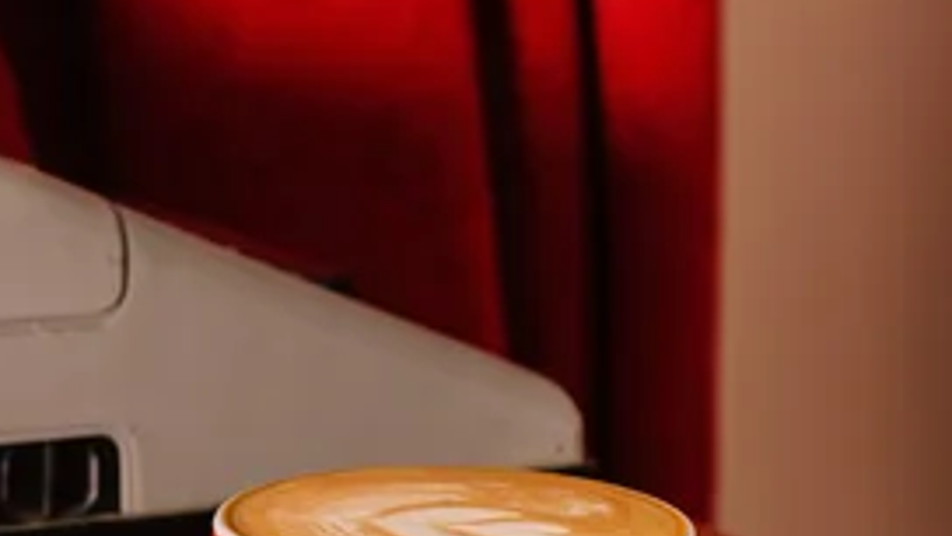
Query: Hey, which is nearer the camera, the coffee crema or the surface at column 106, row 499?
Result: the coffee crema
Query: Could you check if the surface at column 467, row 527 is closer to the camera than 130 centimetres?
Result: yes
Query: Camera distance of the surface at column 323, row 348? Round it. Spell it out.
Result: one hundred twenty-seven centimetres
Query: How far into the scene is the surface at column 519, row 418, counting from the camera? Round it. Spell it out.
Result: one hundred thirty centimetres
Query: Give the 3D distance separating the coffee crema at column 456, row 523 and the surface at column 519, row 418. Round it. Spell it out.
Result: twenty-nine centimetres
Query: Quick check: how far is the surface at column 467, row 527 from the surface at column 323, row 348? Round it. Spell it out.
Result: twenty-seven centimetres
